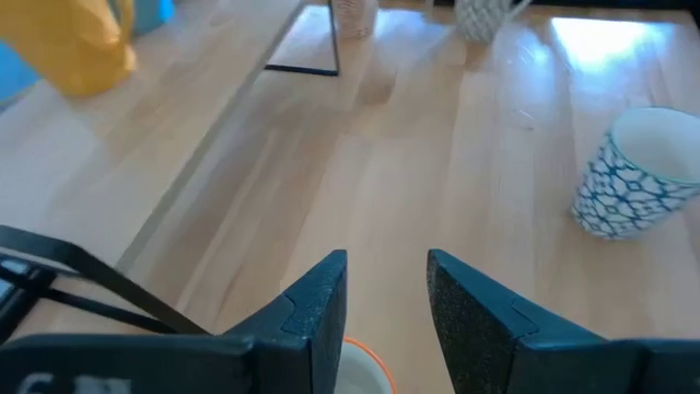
1. Which lies at a greater distance from the gripper's fingertips, the orange-rimmed mug near <363, 372> or the yellow-patterned mug near <63, 33>?
yellow-patterned mug
2. Straight-line distance from the fingertips of the gripper to the blue-patterned cream mug near <640, 184>: greater than 500 mm?
No.
